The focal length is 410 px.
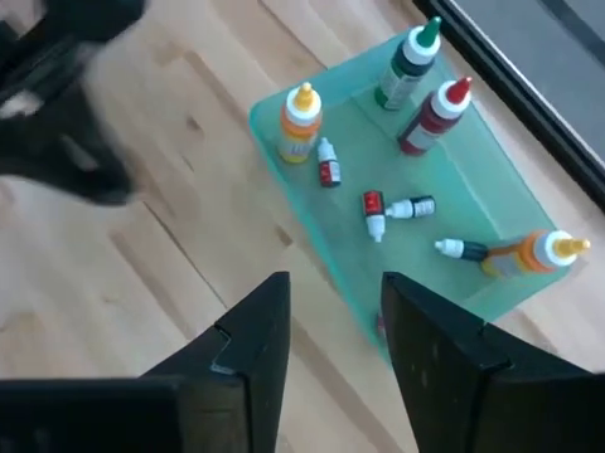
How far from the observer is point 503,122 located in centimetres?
43.7

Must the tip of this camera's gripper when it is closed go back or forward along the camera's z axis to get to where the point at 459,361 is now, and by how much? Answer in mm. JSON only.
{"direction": "back", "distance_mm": 40}

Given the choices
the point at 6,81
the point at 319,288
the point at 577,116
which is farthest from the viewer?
the point at 577,116

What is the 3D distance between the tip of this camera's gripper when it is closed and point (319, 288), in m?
0.280

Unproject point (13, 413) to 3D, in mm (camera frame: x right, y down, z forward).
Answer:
(-26, 17, 36)

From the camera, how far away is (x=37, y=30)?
0.613 feet

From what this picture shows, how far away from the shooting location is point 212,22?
0.429 m

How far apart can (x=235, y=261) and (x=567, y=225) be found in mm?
343

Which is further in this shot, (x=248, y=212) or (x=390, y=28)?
(x=390, y=28)

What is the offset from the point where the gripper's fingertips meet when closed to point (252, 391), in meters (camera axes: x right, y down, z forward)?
(-0.019, 0.007, -0.047)

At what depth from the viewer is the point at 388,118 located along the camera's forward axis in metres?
0.425

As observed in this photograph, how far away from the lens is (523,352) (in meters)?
0.066

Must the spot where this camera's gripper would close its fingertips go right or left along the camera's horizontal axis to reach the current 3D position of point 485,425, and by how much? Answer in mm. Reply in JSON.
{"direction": "right", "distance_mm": 17}

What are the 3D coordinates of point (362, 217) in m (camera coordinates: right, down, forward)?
(0.059, -0.009, 0.403)

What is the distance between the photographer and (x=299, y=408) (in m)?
0.365

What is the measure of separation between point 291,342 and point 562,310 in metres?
0.271

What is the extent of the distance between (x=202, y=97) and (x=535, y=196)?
355 mm

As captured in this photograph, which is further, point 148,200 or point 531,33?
point 531,33

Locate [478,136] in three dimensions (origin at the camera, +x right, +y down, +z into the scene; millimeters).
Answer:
(186, -95, 430)

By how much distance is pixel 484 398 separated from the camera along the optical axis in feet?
0.205

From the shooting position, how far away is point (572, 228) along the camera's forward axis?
1.379 feet

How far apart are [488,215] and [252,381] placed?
1.330ft

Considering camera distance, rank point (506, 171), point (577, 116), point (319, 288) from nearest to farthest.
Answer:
point (319, 288), point (506, 171), point (577, 116)

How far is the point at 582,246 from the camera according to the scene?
0.285 m

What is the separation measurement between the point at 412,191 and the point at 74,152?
302mm

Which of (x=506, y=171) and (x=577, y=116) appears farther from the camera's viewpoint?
(x=577, y=116)

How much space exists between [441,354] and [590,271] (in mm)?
431
